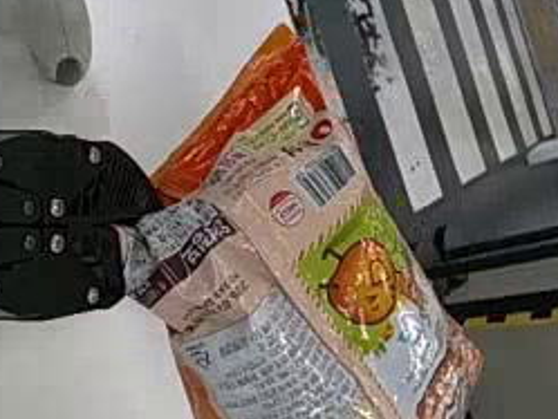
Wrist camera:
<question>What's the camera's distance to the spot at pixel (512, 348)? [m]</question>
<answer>It's about 1.974 m away.</answer>
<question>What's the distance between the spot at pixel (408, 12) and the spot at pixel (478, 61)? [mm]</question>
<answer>Roughly 1208 mm in a straight line.</answer>
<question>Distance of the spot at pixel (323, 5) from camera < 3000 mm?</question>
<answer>yes</answer>
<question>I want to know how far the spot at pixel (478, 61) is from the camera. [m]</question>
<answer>3.827 m.</answer>
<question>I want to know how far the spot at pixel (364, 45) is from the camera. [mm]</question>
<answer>2392 mm or so.</answer>
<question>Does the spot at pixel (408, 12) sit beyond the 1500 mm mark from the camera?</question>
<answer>yes</answer>
